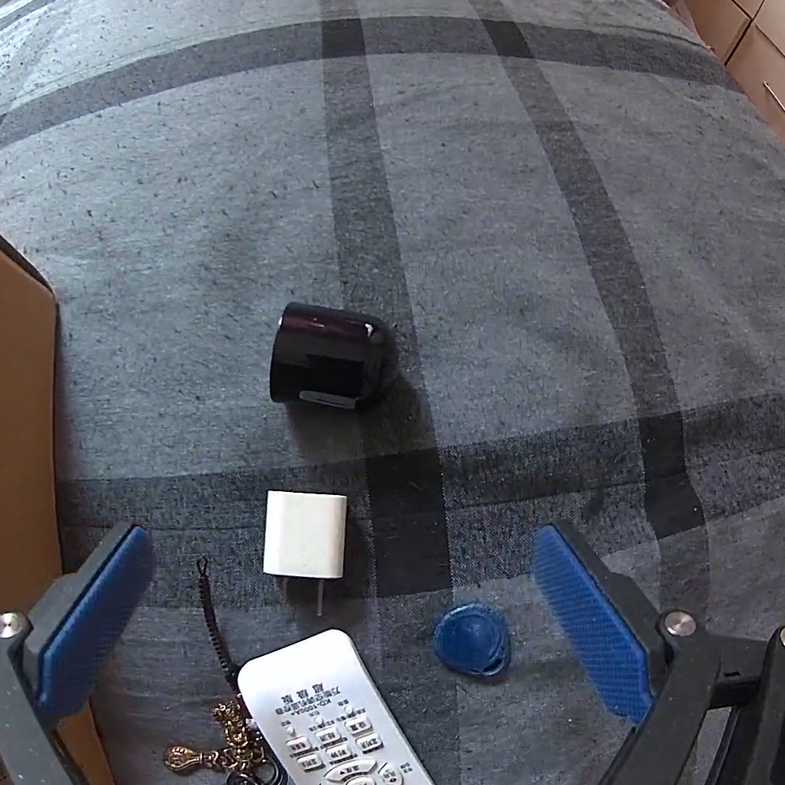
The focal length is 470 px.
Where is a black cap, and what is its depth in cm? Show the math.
Location: (331, 355)
Edge pixels: (273, 350), (396, 366)
Apparent size = sqrt((396 - 273)^2 + (366 - 350)^2) = 124 px
Real size: about 4.3 cm
Distance = focal length * real size / apparent size = 470 * 4.3 / 124 = 16.3 cm
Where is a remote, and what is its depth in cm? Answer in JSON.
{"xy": [314, 701], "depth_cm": 13.8}
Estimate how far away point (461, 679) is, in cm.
14.8
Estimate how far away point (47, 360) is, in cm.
18.5
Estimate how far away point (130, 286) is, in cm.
20.1
